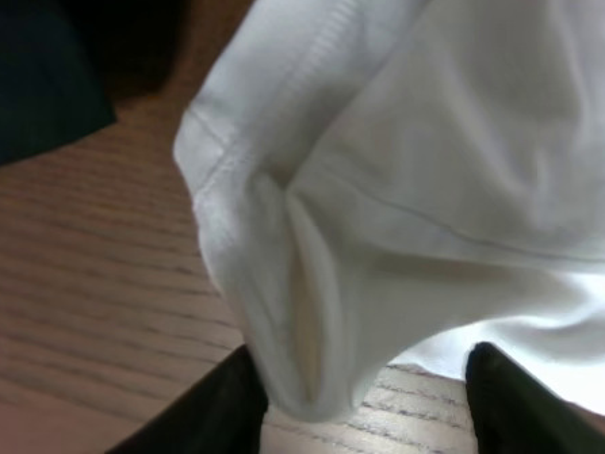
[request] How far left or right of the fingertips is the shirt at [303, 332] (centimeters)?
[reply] I'd say 1.5 centimeters left.
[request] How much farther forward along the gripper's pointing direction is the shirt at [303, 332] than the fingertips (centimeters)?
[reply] 1.7 centimeters forward.
